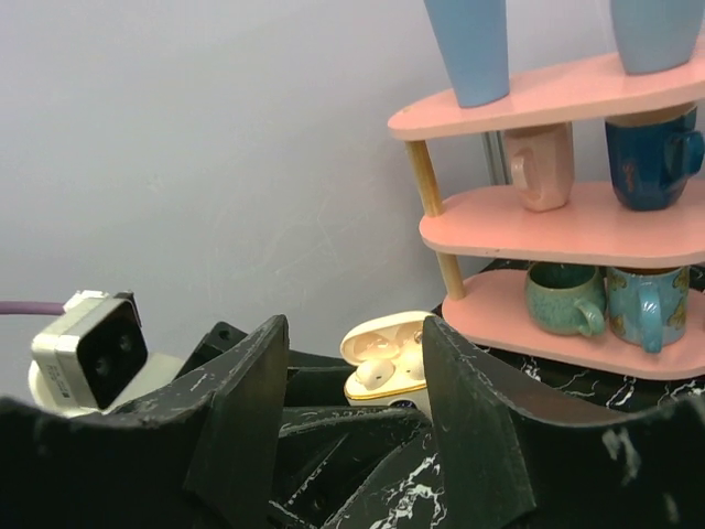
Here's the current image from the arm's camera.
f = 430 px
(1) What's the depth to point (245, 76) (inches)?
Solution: 22.2
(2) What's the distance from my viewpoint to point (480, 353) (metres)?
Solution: 0.104
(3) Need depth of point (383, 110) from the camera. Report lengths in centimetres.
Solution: 69.1
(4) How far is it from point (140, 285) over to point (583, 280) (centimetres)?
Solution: 59.6
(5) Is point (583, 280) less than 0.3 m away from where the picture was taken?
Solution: no
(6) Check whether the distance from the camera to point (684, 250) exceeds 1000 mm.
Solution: no
